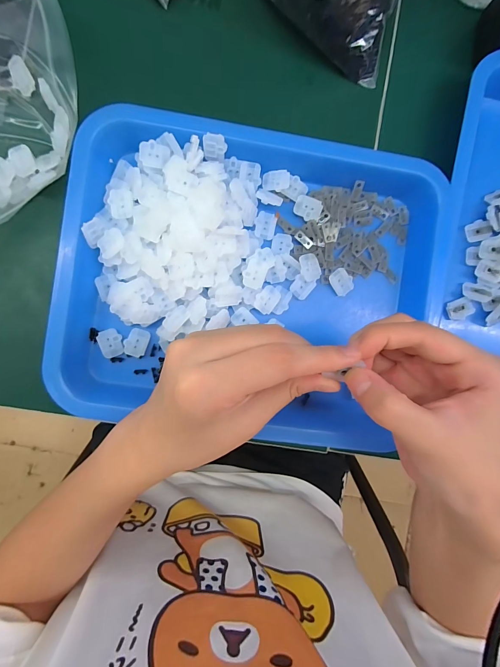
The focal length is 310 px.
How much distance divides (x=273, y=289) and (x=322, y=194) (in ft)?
0.28

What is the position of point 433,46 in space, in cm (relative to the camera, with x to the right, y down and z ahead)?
(17.5, -27.4, 28.8)

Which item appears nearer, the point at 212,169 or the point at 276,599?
the point at 212,169

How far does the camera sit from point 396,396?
0.15 metres

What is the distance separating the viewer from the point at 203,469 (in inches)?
18.07

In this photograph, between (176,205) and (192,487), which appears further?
(192,487)

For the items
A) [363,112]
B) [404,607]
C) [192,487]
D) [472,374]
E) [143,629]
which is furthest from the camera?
[192,487]

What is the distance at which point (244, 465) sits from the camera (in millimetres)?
480

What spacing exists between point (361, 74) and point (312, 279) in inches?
6.97

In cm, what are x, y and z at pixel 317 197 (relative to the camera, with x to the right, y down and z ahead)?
(5.5, -11.0, 24.5)

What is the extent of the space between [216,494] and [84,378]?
10.77 inches

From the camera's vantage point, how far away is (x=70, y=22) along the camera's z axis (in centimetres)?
23.4

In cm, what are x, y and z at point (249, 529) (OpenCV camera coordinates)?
(-0.1, 23.2, 37.5)

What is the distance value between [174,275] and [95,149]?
4.14 inches

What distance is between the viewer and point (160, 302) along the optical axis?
0.23m

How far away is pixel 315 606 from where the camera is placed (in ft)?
0.96

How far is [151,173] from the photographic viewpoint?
8.98 inches

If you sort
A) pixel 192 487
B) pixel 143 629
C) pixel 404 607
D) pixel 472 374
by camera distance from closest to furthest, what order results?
pixel 472 374
pixel 143 629
pixel 404 607
pixel 192 487

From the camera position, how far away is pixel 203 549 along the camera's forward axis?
32.3cm

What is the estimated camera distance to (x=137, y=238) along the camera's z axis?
21.9 centimetres

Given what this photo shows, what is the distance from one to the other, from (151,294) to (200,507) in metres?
0.29

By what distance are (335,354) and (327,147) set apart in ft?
0.62
